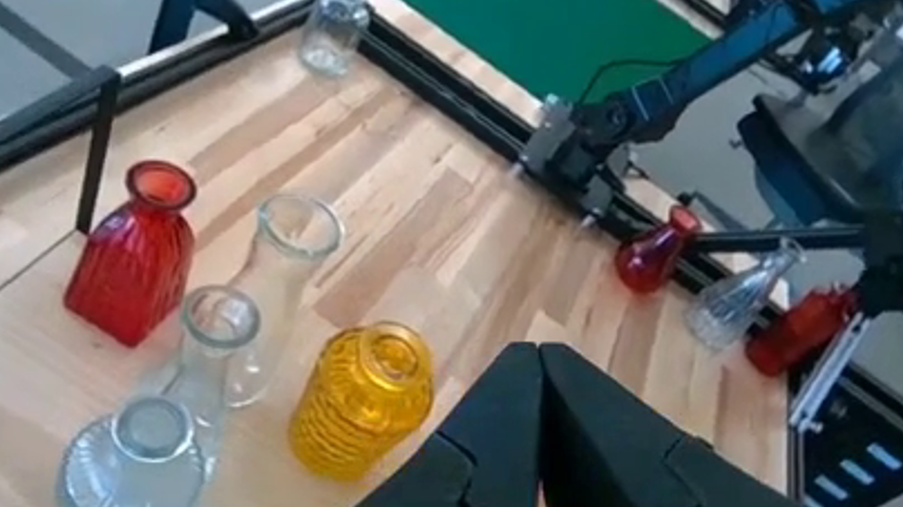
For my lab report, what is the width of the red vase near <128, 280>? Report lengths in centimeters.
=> 6.1 centimetres
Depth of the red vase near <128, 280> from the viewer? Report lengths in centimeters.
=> 41.8 centimetres
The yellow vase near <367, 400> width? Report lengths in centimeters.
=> 6.6 centimetres
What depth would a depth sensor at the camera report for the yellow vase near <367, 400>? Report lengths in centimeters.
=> 40.3 centimetres
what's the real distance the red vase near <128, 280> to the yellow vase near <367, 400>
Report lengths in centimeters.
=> 15.7 centimetres
